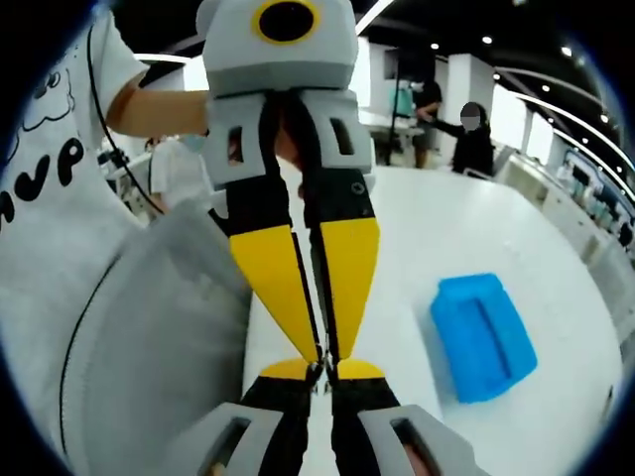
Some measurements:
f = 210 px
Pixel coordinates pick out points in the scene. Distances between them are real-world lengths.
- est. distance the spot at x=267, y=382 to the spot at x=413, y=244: 14.6 inches
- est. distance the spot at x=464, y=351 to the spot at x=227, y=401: 11.1 inches
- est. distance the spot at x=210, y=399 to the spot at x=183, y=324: 3.8 inches
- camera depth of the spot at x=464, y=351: 7.0 inches
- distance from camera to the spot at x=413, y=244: 14.8 inches
